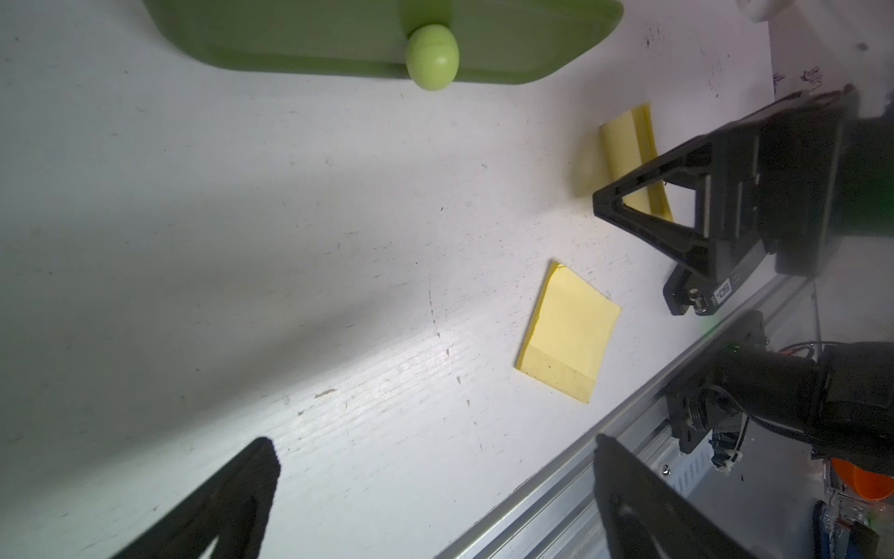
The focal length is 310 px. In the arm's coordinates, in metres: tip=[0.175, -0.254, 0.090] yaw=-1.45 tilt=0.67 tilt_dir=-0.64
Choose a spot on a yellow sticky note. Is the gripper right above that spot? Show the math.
Yellow sticky note: pixel (572, 321)
Going straight down, the gripper lands at: (369, 377)
Offset right in the image ≈ 0.152 m
Offset up in the image ≈ 0.018 m
Image right, in the arm's axes = (cos(yaw), sin(yaw)) = (cos(-1.45), sin(-1.45)) = (0.121, -0.993)
Image up, in the arm's axes = (-sin(yaw), cos(yaw)) = (0.993, 0.121)
Move = offset right * image right + offset up * image up = 0.152 * (0.121, -0.993) + 0.018 * (0.993, 0.121) = (0.036, -0.149) m
Goal = tip + move = (0.175, -0.254) + (0.036, -0.149) = (0.211, -0.403) m
Length of the move = sqrt(0.036^2 + (-0.149)^2) = 0.153 m
Lined up (within 0.02 m)? 0.153 >= 0.02, so no
